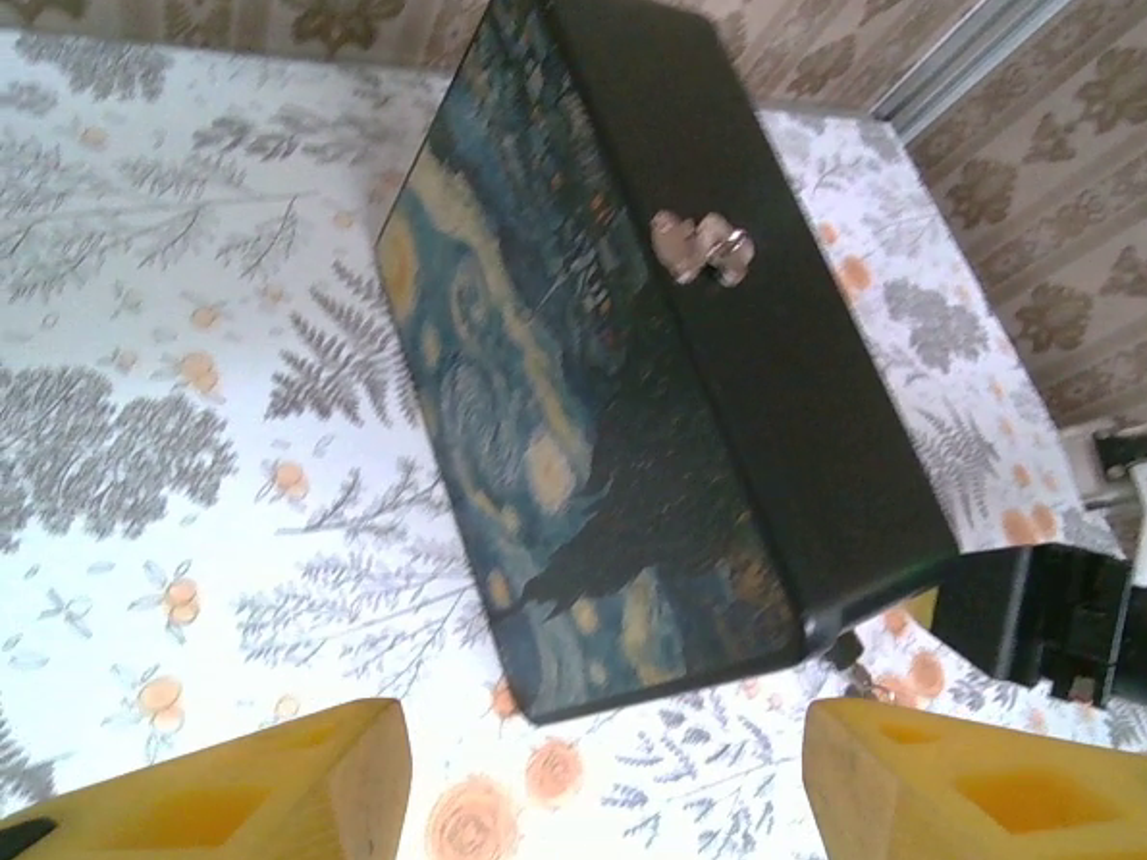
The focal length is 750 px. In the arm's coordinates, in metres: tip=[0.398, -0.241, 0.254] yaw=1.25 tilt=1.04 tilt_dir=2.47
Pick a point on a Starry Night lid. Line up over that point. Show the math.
Starry Night lid: at (521, 394)
Where the gripper would land: (313, 809)
Gap right in the picture ≈ 0.034 m
Gap up in the picture ≈ 0.138 m
Picture right, in the arm's axes = (cos(yaw), sin(yaw)) = (cos(1.25), sin(1.25)) = (0.315, 0.949)
Picture up, in the arm's axes = (-sin(yaw), cos(yaw)) = (-0.949, 0.315)
Move = gap right × picture right + gap up × picture up = 0.034 × (0.315, 0.949) + 0.138 × (-0.949, 0.315) = (-0.120, 0.076) m
Target = tip + move = (0.398, -0.241) + (-0.120, 0.076) = (0.278, -0.165) m
Length of the move = √((-0.120)² + 0.076²) = 0.142 m
Lined up to begin with (within 0.02 m)? 0.142 ≥ 0.02, so no
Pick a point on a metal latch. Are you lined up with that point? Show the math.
Metal latch: at (698, 249)
Where the gripper would land: (313, 809)
Gap right in the picture ≈ 0.052 m
Gap up in the picture ≈ 0.142 m
Picture right, in the arm's axes = (cos(yaw), sin(yaw)) = (cos(1.25), sin(1.25)) = (0.315, 0.949)
Picture up, in the arm's axes = (-sin(yaw), cos(yaw)) = (-0.949, 0.315)
Move = gap right × picture right + gap up × picture up = 0.052 × (0.315, 0.949) + 0.142 × (-0.949, 0.315) = (-0.118, 0.094) m
Target = tip + move = (0.398, -0.241) + (-0.118, 0.094) = (0.280, -0.147) m
Length of the move = √((-0.118)² + 0.094²) = 0.151 m
Lined up (within 0.02 m)? 0.151 ≥ 0.02, so no
